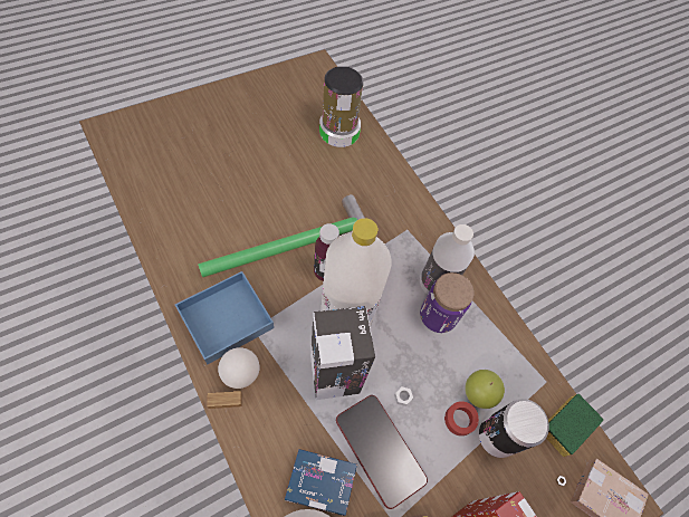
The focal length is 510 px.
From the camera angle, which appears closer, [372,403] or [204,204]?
[372,403]

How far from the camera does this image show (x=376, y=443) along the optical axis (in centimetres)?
78.3

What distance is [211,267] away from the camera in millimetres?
890

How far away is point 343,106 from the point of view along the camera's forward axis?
3.201 feet

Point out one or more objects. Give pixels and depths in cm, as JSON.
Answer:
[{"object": "block", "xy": [223, 400], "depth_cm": 79.3}, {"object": "can", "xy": [342, 98], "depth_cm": 95.9}]

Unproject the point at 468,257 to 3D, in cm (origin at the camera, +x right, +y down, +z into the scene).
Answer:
(19.9, -0.1, 81.1)

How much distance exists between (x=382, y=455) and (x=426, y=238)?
409 millimetres

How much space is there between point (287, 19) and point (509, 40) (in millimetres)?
1107

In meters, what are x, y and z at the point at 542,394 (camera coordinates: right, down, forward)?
(0.336, 0.232, 0.849)

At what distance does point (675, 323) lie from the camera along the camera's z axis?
6.094ft

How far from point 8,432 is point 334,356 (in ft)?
4.431

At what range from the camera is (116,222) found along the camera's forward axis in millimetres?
1880

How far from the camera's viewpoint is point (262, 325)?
2.846ft

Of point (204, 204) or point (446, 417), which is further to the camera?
point (204, 204)

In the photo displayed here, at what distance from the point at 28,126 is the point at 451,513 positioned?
2.100 m

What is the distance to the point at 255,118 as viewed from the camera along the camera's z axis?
1.089m

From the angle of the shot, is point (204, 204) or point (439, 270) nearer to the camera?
point (439, 270)

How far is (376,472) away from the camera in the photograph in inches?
30.05
